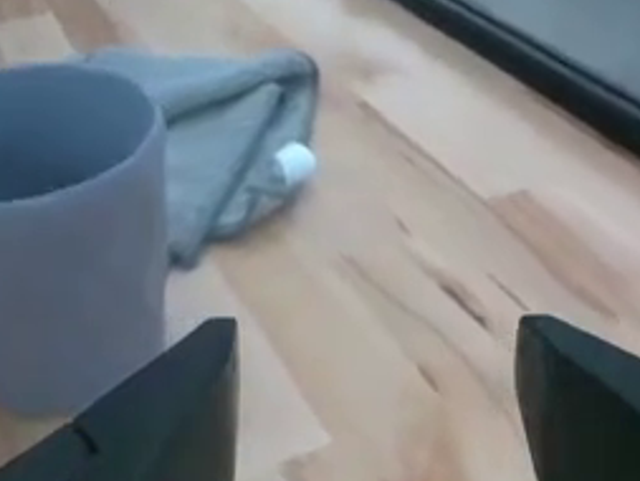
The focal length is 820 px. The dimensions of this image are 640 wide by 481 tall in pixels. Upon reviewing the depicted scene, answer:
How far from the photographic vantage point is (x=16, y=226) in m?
0.223

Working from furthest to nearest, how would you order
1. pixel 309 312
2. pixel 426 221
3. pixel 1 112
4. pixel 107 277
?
pixel 426 221, pixel 309 312, pixel 1 112, pixel 107 277

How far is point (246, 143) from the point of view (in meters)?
0.409

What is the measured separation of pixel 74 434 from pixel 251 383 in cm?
23.2

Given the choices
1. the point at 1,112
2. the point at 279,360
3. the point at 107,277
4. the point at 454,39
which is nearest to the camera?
the point at 107,277

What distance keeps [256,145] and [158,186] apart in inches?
6.26

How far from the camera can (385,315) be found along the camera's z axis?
0.331 metres

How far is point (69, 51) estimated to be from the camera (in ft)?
1.718

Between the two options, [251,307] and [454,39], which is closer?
[251,307]

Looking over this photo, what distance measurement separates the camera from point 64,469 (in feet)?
0.216

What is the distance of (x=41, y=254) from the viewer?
0.232 metres

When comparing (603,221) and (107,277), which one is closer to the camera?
(107,277)

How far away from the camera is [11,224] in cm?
22.2

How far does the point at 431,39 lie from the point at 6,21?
0.294 m

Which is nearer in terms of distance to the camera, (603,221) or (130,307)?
(130,307)

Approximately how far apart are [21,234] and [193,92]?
219mm

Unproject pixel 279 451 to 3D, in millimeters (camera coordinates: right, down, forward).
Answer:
(-14, 71, 279)

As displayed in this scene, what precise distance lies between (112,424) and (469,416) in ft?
0.765

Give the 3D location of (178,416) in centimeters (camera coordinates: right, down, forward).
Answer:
(-1.3, 1.6, 7.6)

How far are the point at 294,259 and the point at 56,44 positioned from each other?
27.3cm

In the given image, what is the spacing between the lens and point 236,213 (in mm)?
370

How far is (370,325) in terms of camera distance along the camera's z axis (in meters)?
0.327

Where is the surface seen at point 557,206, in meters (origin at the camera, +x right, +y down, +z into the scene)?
(0.113, -0.016, 0.393)
